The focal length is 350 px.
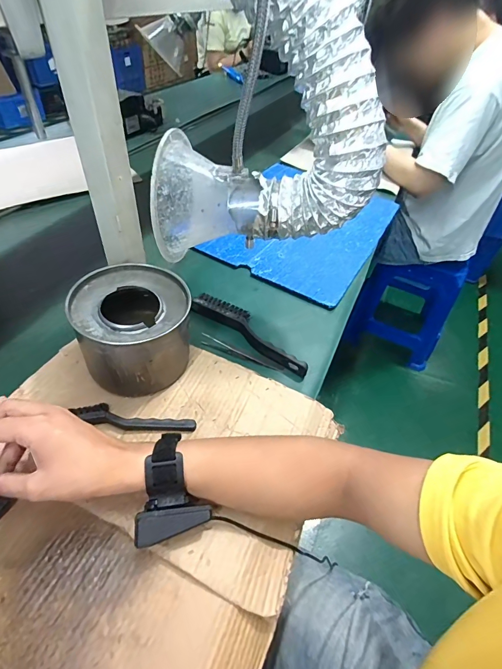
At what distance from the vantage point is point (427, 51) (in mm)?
1065

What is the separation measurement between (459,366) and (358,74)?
1381 millimetres

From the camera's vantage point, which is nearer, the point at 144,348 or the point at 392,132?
the point at 144,348

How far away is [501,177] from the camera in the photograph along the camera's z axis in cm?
104.7

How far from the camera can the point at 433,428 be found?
1.366 metres

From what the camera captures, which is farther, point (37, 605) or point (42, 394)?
point (42, 394)

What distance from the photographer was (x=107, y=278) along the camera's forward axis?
1.525ft

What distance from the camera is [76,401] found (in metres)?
0.442

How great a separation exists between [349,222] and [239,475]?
0.670m

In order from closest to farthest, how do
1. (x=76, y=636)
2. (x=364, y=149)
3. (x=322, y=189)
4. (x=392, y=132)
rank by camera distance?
(x=76, y=636), (x=364, y=149), (x=322, y=189), (x=392, y=132)

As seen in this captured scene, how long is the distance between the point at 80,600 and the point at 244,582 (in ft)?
0.485

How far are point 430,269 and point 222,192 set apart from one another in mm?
1010

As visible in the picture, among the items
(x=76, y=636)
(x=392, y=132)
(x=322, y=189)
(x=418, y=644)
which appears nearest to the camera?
(x=76, y=636)

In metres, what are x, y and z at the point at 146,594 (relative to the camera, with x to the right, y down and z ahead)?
(-0.096, 0.239, 0.324)

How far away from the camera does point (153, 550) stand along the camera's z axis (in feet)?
1.120

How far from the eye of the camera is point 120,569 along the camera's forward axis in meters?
0.335

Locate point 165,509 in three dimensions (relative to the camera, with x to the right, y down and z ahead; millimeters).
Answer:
(-80, 164, 331)

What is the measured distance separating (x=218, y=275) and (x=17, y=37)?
402 mm

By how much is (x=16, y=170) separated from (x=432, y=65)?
1.247 meters

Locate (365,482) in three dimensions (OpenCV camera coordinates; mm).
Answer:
(107, 138, 330)

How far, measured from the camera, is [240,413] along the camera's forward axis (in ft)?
1.501

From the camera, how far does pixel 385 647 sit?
1.425ft

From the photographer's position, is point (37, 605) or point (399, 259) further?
point (399, 259)
